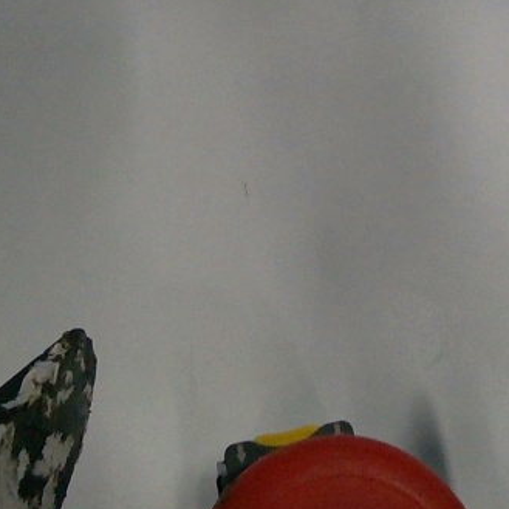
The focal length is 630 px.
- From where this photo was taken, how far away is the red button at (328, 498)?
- 0.078 m
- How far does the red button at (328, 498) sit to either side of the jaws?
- left by 0.006 m
